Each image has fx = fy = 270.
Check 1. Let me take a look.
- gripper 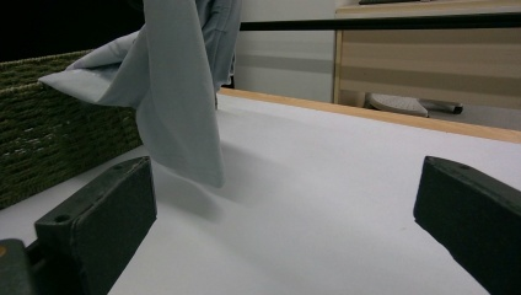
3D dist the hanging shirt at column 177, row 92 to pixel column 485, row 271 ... 22.4 cm
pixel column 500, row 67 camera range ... 107.6 cm
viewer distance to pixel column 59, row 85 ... 29.0 cm
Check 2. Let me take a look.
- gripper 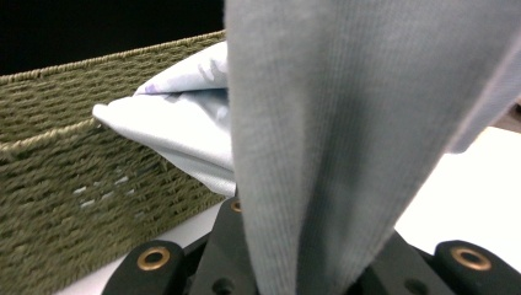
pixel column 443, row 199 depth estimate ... 23.0 cm
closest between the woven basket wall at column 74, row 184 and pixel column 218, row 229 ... pixel column 218, row 229
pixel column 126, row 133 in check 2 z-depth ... 16.7 cm
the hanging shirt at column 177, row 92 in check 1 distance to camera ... 23.2 cm
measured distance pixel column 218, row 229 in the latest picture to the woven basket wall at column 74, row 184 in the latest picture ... 16.5 cm
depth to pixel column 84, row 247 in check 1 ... 6.0 cm
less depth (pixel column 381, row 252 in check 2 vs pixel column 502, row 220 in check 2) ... pixel column 381, row 252 in check 2
